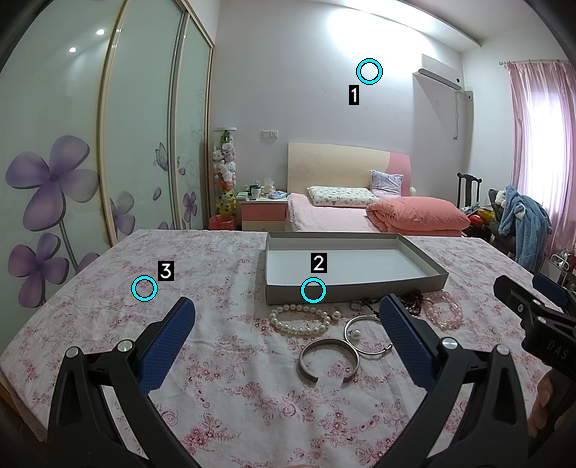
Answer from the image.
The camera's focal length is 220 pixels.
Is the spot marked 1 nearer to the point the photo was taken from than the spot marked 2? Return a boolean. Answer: False
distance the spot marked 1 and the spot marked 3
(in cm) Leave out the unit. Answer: 290.6
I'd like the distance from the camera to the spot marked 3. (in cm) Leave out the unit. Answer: 31.6
